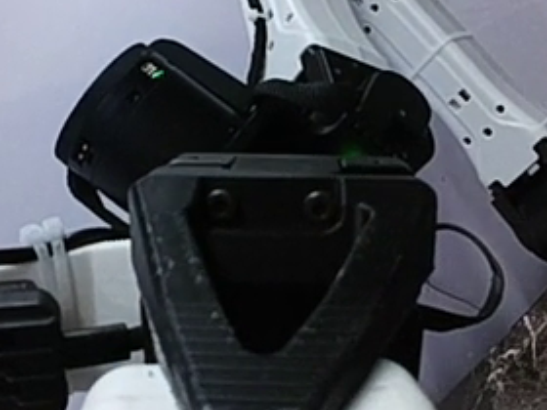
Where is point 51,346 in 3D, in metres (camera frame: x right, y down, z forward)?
(-0.056, 0.036, 0.161)

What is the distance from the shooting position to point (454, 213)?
2.285 ft

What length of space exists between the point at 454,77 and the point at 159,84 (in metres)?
0.271

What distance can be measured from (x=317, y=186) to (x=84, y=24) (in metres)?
0.638

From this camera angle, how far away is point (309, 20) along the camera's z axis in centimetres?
34.2

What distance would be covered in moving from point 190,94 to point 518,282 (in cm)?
56.9

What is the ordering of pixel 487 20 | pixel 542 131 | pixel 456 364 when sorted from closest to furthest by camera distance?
pixel 542 131 → pixel 487 20 → pixel 456 364

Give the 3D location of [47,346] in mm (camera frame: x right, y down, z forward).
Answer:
(-57, 36, 160)

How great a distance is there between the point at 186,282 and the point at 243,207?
0.033 m

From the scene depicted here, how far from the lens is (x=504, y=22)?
0.651 m

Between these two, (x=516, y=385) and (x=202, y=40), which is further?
(x=202, y=40)

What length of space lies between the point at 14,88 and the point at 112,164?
1.827 feet

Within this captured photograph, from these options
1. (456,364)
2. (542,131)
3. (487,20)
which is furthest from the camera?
(456,364)

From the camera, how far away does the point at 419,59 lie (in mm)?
456

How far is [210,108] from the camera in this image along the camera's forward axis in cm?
23.7

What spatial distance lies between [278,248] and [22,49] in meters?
0.672

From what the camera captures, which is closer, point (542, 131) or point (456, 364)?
point (542, 131)

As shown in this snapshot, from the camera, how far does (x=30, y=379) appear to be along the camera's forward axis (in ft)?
0.528

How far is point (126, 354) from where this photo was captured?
169mm

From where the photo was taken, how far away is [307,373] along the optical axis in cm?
8.7

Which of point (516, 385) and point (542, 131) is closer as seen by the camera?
point (542, 131)

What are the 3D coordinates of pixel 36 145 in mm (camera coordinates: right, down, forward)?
(-272, -68, 734)

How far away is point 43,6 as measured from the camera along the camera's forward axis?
697 mm
